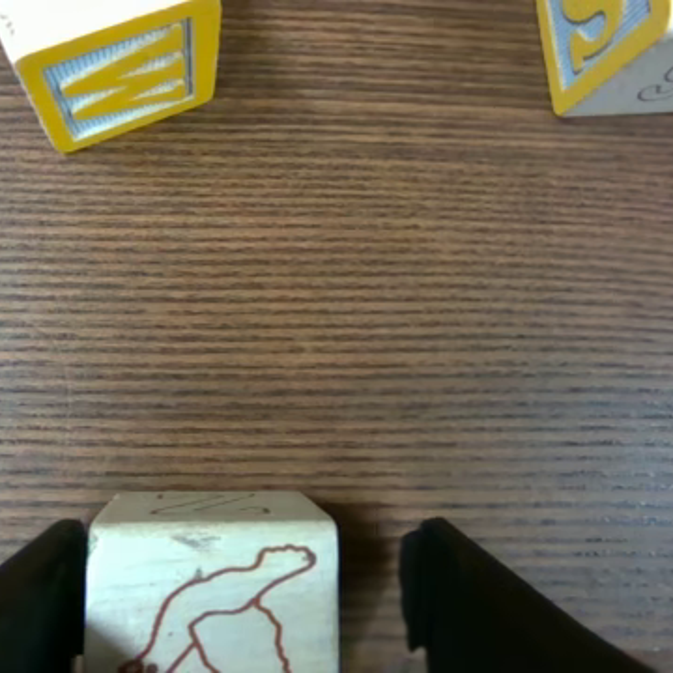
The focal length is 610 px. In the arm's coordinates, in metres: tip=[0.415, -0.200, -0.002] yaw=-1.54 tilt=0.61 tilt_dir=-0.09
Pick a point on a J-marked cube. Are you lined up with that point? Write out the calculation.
J-marked cube: pixel (640, 55)
Going straight down, the gripper lands at: (251, 552)
Error right in the picture ~ 0.058 m
Error up in the picture ~ 0.078 m
Picture right, in the arm's axes = (cos(yaw), sin(yaw)) = (cos(-1.54), sin(-1.54)) = (0.031, -1.000)
Picture up, in the arm's axes = (-sin(yaw), cos(yaw)) = (1.000, 0.031)
Move = error right * picture right + error up * picture up = 0.058 * (0.031, -1.000) + 0.078 * (1.000, 0.031) = (0.080, -0.056) m
Target = tip + move = (0.415, -0.200) + (0.080, -0.056) = (0.495, -0.256) m
Length of the move = sqrt(0.080**2 + (-0.056)**2) = 0.098 m
Lined up (within 0.02 m)? 0.098 >= 0.02, so no
